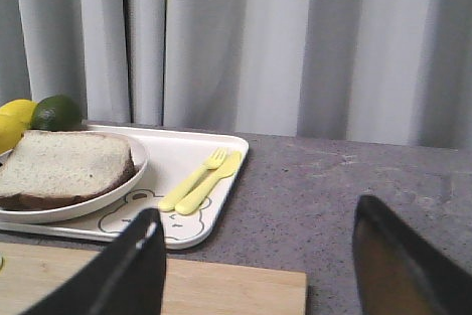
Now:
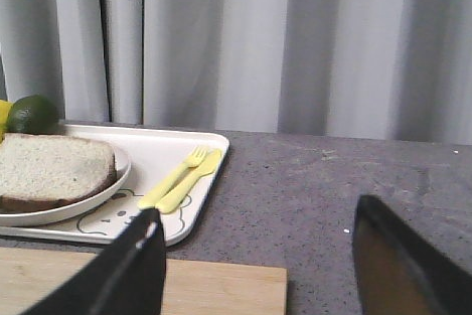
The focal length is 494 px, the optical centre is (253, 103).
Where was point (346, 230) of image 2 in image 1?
hidden
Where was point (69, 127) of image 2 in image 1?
[91, 127]
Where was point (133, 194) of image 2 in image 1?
[153, 195]
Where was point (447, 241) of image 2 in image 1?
[470, 250]
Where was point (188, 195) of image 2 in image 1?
[208, 197]
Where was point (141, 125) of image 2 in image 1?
[161, 126]
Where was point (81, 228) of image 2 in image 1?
[102, 228]
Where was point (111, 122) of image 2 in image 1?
[132, 123]
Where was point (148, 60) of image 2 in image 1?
[169, 62]
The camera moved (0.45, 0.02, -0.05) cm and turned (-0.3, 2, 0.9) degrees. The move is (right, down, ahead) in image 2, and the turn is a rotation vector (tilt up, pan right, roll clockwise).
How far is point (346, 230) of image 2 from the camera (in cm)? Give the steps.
Same point in image 1: hidden, so can't triangulate
Depth by eye ≈ 53.3 cm
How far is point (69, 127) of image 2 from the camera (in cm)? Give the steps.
Same point in image 1: (91, 127)
Lens distortion: small
Corrected for the turn = (91, 127) rotated by (0.3, -2, -0.9) degrees = (72, 127)
Disparity in x = 72 − 69 = 3 px, too small to triangulate
Depth by eye ≈ 75.6 cm
